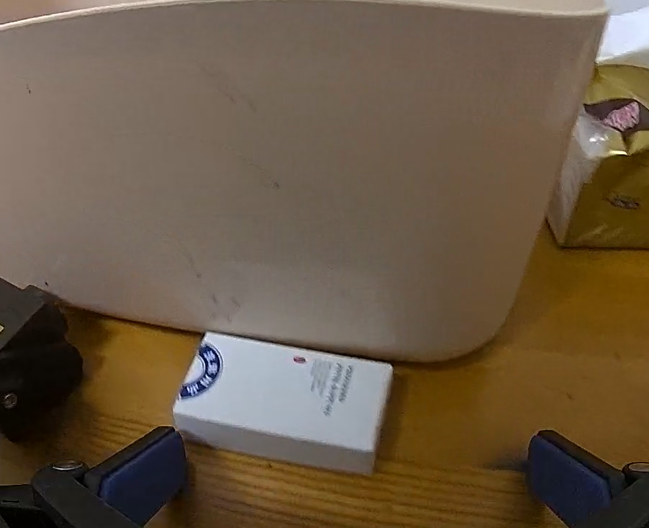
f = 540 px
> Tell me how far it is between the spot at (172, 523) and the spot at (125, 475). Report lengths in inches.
around 1.9 inches
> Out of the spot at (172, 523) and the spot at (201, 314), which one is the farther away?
the spot at (201, 314)
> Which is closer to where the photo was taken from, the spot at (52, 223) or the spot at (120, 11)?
the spot at (120, 11)
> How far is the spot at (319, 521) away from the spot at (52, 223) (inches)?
around 4.6 inches
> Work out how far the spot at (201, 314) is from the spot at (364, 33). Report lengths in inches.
around 4.2 inches
